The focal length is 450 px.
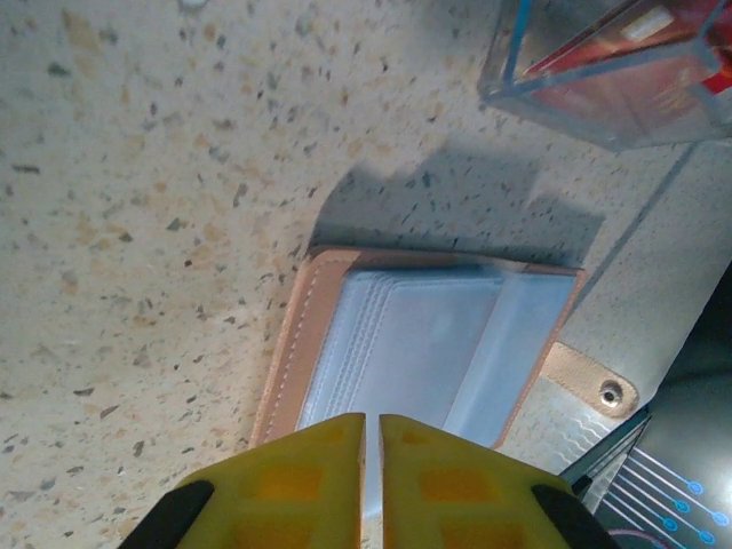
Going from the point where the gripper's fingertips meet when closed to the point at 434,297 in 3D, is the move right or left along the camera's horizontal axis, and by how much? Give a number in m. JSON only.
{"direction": "right", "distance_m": 0.018}

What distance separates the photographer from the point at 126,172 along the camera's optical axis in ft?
0.24

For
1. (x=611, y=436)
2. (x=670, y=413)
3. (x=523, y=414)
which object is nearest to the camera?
(x=523, y=414)

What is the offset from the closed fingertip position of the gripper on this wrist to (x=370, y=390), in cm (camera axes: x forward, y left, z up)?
(3.6, 0.0, 0.0)

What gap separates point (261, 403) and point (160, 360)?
2.9 centimetres

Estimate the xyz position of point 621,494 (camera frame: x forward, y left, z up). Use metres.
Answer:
(0.687, -0.399, -0.344)

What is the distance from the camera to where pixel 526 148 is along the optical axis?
0.15m

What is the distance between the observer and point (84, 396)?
0.09 meters

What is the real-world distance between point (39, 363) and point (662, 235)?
33.8 cm

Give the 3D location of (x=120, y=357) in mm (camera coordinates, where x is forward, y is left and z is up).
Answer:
(88, 49, -17)

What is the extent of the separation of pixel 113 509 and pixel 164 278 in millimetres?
60

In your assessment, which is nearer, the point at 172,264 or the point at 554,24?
the point at 172,264

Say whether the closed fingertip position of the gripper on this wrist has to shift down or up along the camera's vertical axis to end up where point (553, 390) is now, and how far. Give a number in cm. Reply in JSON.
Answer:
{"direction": "down", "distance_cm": 4.1}

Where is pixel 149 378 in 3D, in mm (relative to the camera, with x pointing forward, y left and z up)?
(94, 46, -22)

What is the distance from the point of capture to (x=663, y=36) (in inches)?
3.82

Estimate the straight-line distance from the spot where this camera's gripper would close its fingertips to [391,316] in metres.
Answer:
0.04

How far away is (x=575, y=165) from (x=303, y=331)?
0.13 meters

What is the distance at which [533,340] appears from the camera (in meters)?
0.20

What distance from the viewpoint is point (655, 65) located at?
0.336ft

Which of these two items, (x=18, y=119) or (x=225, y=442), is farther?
(x=225, y=442)

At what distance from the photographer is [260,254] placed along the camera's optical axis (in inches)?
3.89

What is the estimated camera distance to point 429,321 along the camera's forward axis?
0.13m

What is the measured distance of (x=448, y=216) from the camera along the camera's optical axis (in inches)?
5.36

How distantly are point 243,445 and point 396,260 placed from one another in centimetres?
6.6

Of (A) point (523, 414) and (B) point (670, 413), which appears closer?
(A) point (523, 414)

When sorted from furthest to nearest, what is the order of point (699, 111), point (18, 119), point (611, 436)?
1. point (611, 436)
2. point (699, 111)
3. point (18, 119)
